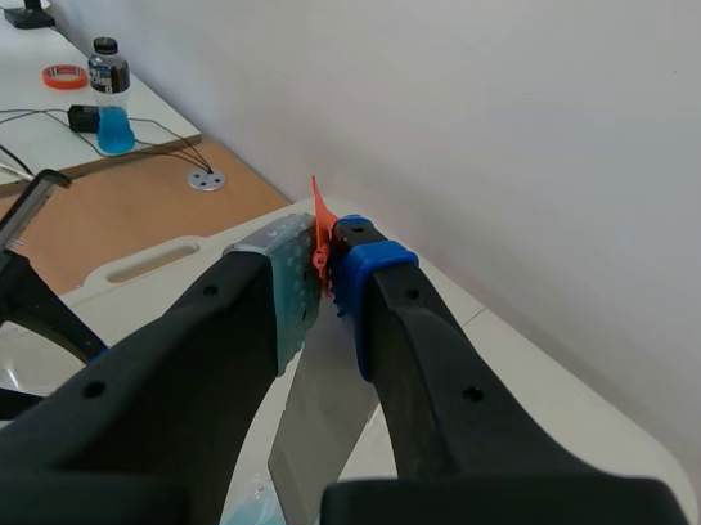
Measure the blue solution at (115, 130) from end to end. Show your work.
True span: about 9.1 cm
Edges: (115, 107), (115, 153)
Apparent span = 153 - 107 = 46 px
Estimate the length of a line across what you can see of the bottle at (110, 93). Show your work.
True span: about 22.5 cm
Edges: (106, 37), (115, 154)
Apparent span = sqrt((115 - 106)^2 + (154 - 37)^2) = 117 px
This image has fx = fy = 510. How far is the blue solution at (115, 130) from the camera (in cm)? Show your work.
Depth = focal length * true span / apparent span = 510 * 9.1 / 46 = 100.9 cm
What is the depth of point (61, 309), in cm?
22.8
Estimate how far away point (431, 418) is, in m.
0.06
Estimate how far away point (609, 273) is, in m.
0.63
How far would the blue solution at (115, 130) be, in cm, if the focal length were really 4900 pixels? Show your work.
Depth = focal length * true span / apparent span = 4900 * 9.1 / 46 = 969.3 cm
